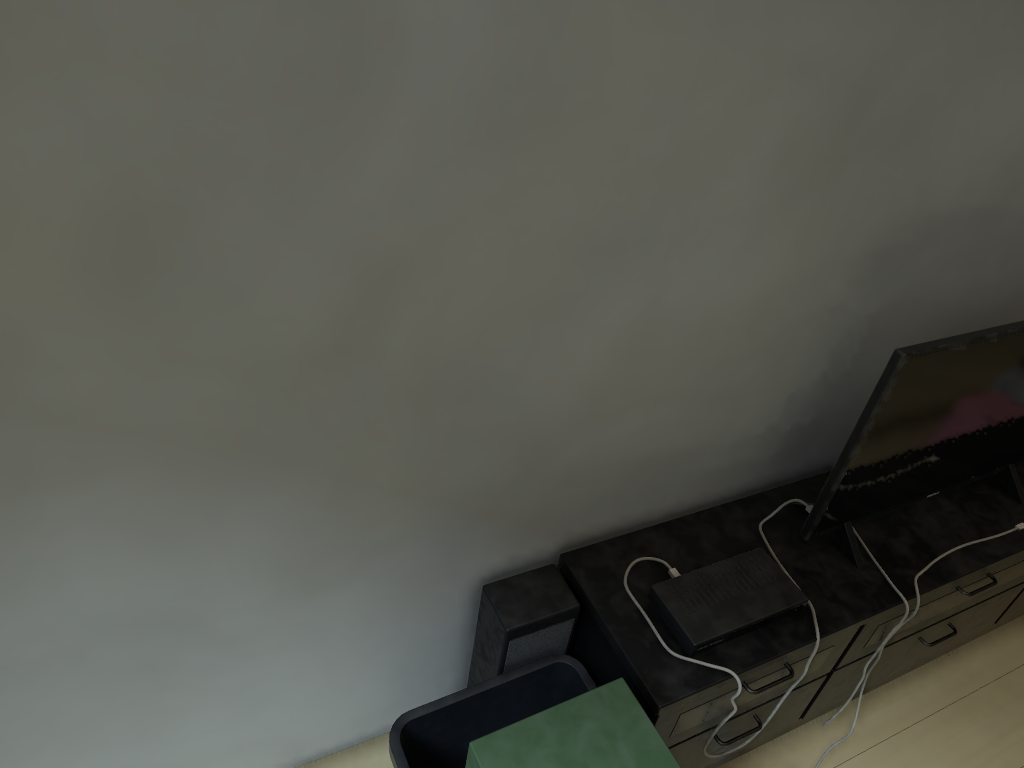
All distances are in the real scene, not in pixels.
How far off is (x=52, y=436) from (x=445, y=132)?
21.37 inches

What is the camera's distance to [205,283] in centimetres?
78.2

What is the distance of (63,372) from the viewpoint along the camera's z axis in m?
0.771

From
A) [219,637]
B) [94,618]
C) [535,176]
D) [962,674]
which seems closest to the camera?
[535,176]

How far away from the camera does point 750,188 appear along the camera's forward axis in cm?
105.4

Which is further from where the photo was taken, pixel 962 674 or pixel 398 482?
pixel 962 674

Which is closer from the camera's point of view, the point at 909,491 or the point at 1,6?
the point at 1,6

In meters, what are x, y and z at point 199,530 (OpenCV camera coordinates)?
(-0.414, 0.194, 0.978)

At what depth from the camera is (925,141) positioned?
116.2 cm

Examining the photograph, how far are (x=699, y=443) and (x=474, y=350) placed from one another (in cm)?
57.9

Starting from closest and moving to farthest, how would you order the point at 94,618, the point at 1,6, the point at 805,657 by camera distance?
1. the point at 1,6
2. the point at 94,618
3. the point at 805,657

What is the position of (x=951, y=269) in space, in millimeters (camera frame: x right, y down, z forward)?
(844, -220, 1418)

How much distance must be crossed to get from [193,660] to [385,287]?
675 millimetres

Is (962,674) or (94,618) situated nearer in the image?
(94,618)

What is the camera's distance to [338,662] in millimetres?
1292

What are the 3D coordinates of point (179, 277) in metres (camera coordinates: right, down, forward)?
(-0.345, -0.111, 0.766)

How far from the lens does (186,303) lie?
0.786 meters

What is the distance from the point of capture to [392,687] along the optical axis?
1.418 m

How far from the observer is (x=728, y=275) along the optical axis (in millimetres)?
1143

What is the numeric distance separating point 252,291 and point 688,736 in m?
1.072

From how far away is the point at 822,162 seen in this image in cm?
108.7

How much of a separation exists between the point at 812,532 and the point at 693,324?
0.524 m

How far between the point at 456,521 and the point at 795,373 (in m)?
0.697
